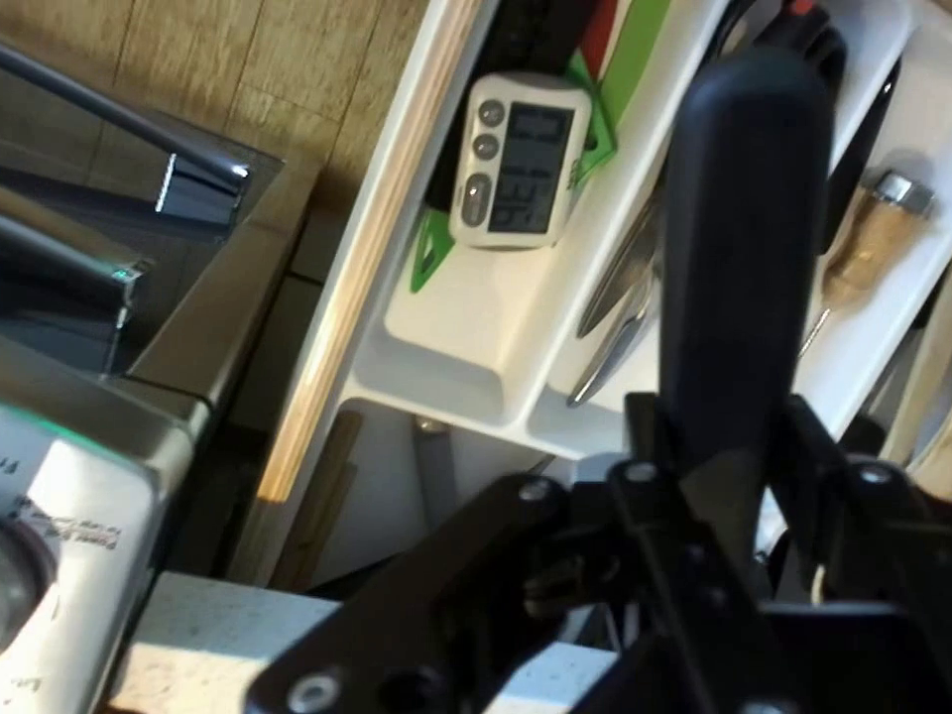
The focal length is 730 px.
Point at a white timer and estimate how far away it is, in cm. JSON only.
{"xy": [528, 117], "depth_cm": 33.5}
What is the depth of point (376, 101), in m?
0.971
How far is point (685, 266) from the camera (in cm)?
13.6
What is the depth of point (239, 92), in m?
0.930
